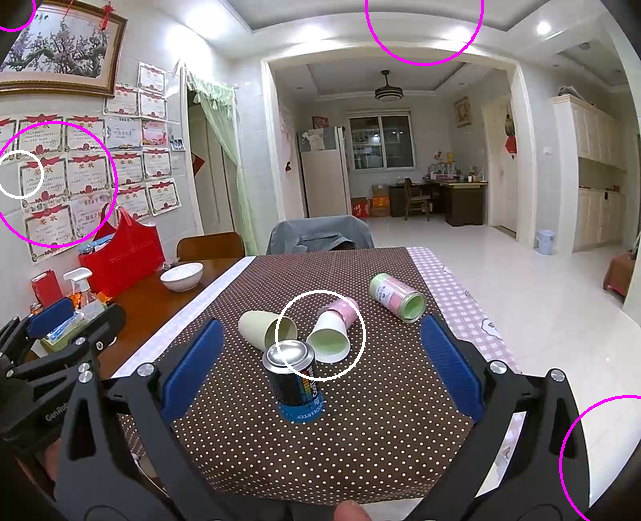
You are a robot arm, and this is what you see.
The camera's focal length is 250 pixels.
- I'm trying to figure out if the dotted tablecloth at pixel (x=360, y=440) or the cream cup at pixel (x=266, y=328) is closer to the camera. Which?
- The dotted tablecloth.
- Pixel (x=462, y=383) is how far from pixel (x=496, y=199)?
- It's about 4.325 meters.
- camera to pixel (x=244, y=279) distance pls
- That's 0.781 meters.
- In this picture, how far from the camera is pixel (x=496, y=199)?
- I'd estimate 3.232 meters.
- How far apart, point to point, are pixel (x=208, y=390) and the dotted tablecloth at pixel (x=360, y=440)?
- They're about 0.244 meters apart.
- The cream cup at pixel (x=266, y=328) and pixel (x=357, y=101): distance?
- Just about 4.921 meters.
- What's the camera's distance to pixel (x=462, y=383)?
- That's 0.071 meters.
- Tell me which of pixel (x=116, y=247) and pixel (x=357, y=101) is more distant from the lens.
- That's pixel (x=357, y=101).
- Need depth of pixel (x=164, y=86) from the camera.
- Roughly 1.153 meters from the viewpoint.
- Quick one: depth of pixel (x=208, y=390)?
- Roughly 0.320 meters.
